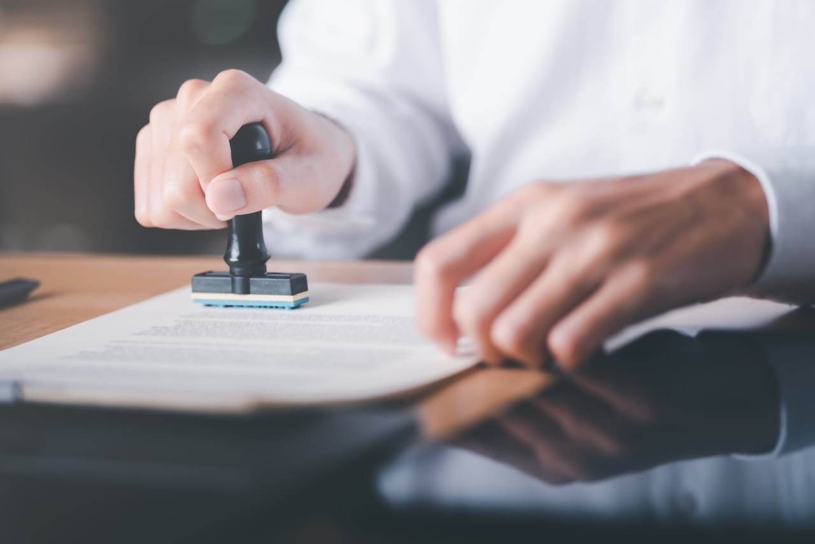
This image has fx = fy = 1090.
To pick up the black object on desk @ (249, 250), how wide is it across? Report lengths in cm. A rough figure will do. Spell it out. six centimetres
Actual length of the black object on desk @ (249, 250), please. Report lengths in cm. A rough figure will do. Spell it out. nine centimetres
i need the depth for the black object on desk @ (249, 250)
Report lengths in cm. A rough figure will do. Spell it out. fifty-six centimetres
